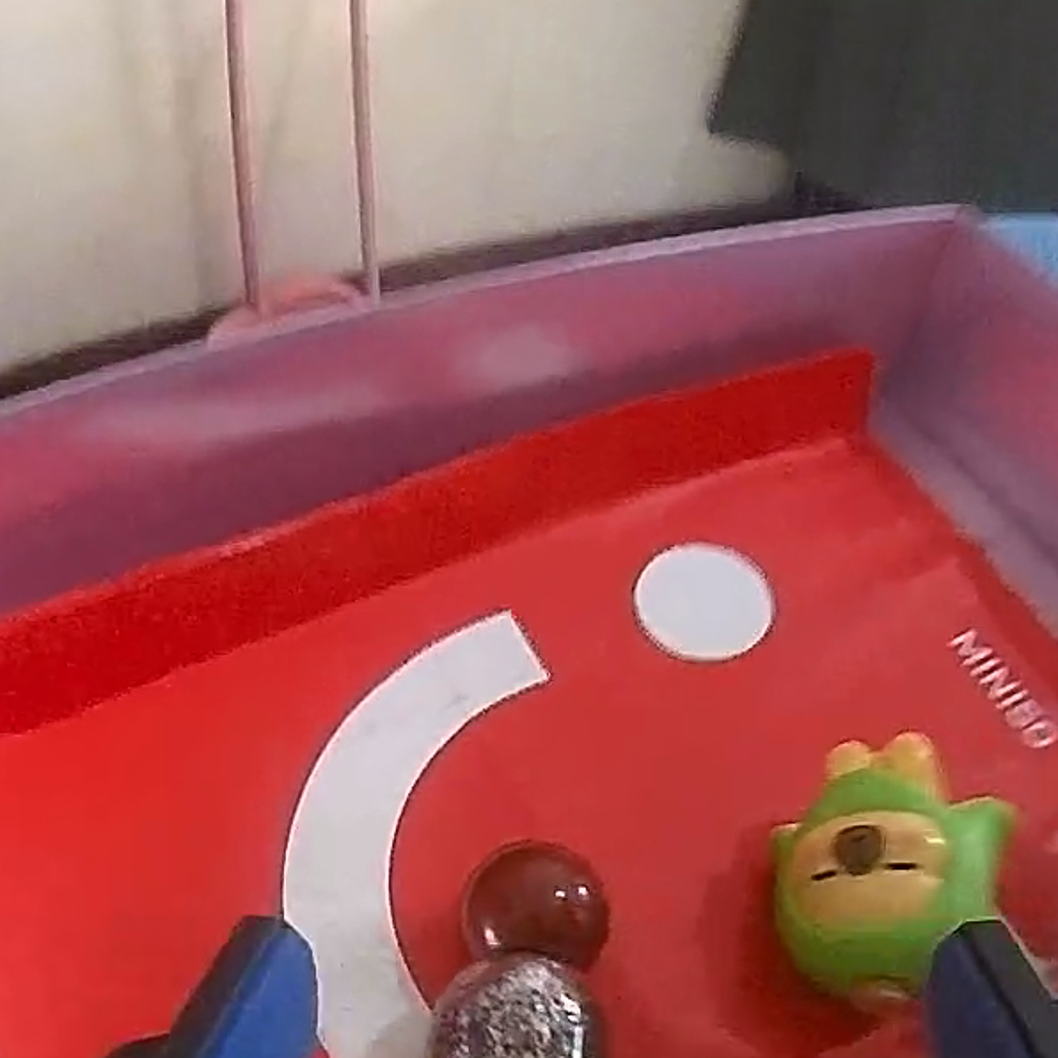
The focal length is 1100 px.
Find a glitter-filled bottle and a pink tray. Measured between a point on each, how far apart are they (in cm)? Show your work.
Glitter-filled bottle: at (512, 1051), depth ≈ 16.2 cm
Pink tray: at (272, 480), depth ≈ 21.5 cm
Difference in the image plane ≈ 11.1 cm
Depth difference = 21.5 - 16.2 = 5.3 cm
Straight-line distance = √(difference in the image plane² + depth difference²) = √(11.1² + 5.3²) = 12.3 cm
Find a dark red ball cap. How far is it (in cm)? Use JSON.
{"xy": [538, 909], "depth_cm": 18.1}
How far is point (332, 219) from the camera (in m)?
1.33
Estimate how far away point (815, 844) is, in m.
0.19
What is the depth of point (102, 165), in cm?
109.8
